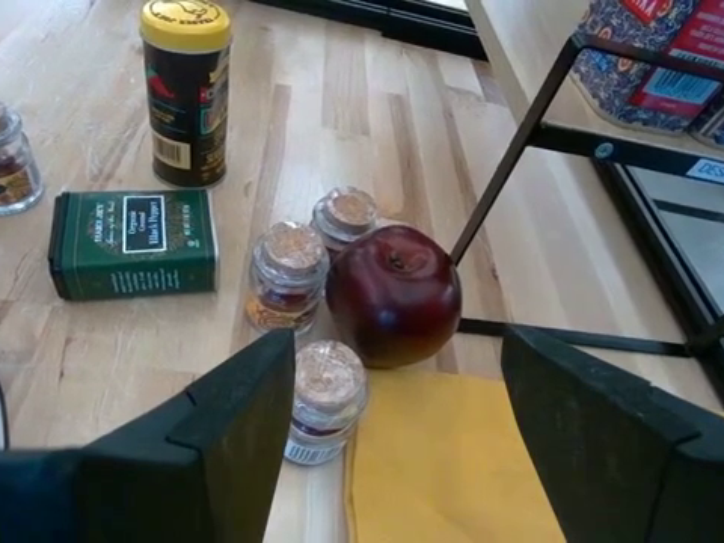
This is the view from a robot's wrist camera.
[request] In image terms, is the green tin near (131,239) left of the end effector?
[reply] yes
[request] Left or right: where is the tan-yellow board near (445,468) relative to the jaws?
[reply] right
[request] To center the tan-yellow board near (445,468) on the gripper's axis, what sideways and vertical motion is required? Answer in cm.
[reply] right by 3.5 centimetres, down by 12.1 centimetres
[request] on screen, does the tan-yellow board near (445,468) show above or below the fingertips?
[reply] below
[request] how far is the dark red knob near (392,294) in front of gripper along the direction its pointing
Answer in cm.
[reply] about 11.1 centimetres
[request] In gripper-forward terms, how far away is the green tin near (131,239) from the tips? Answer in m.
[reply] about 0.148 metres
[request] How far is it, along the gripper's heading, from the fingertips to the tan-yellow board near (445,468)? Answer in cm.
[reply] about 9.5 centimetres
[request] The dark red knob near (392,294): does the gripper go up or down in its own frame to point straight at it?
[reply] down
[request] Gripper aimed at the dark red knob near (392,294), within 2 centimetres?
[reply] no
